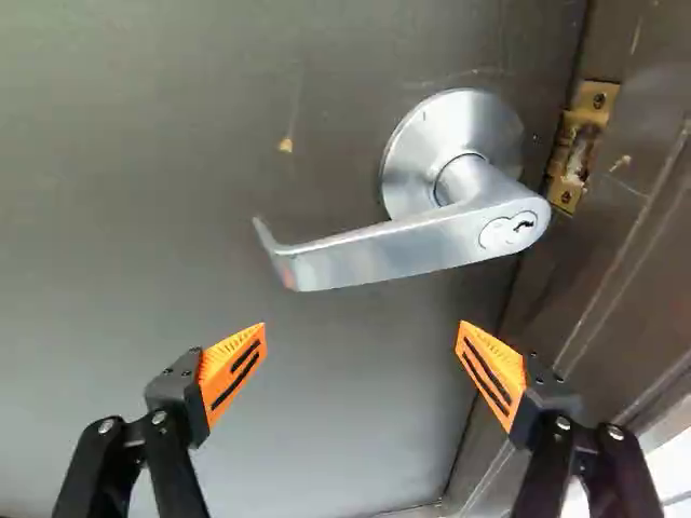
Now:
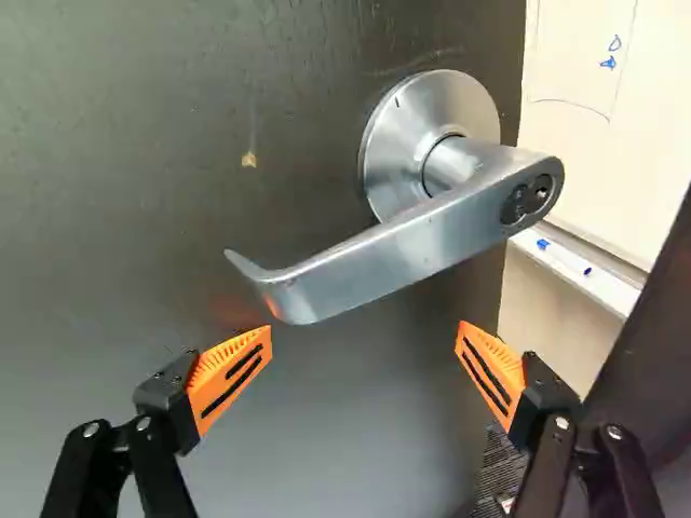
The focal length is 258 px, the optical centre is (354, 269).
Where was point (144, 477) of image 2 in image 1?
on the gripper
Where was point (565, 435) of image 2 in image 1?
on the gripper
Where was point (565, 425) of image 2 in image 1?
on the gripper
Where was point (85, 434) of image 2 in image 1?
on the gripper
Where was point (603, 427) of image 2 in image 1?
on the gripper
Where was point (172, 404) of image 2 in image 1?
on the gripper
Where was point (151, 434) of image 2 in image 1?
on the gripper
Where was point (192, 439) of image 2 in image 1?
on the gripper
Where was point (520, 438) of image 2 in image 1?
on the gripper
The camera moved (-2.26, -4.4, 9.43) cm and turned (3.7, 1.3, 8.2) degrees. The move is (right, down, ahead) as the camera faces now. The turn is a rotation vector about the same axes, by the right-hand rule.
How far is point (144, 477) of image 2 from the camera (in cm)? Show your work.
In image 1: it moves with the camera, so can't triangulate
Depth by eye ≈ 8.3 cm
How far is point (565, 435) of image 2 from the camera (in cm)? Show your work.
In image 1: it moves with the camera, so can't triangulate
Depth by eye ≈ 9.7 cm
